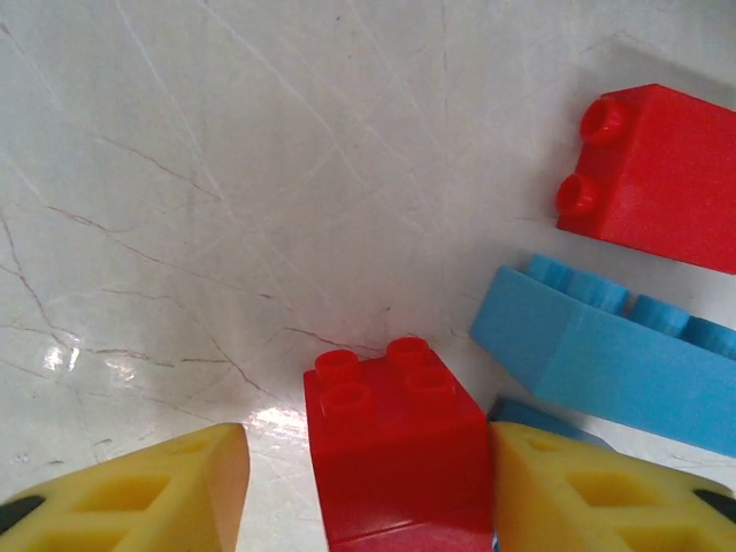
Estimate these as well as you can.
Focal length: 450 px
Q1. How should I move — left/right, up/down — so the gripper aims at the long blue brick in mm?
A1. 43 millimetres right, 26 millimetres up

